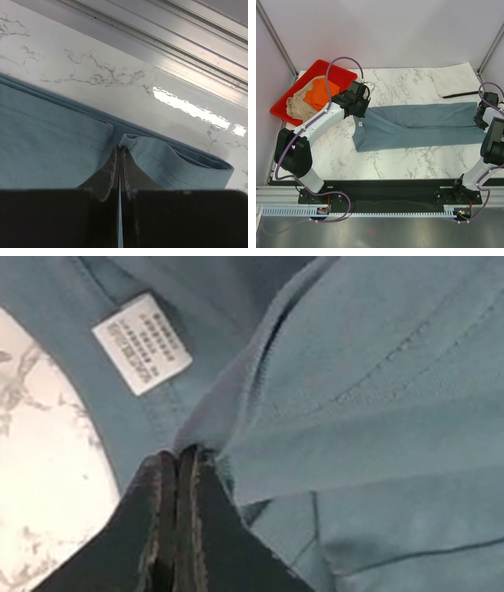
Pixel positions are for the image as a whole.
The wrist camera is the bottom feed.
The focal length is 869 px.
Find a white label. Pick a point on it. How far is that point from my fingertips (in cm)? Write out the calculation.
Where the fingertips would meet: pixel (177, 470), depth ≈ 14.9 cm
White label: pixel (142, 345), depth ≈ 26.6 cm
Ahead = object depth − fingertip depth = 26.6 − 14.9 = 11.7 cm
Right of the fingertips ≈ -1.2 cm
Down from the fingertips ≈ -2.4 cm
Straight-line distance = √(ahead² + right² + down²) = √(11.7² + (-1.2)² + (-2.4)²) = 12.0 cm
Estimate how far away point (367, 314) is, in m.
0.194
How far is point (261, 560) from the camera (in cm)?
9.6
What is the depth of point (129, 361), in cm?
26.7
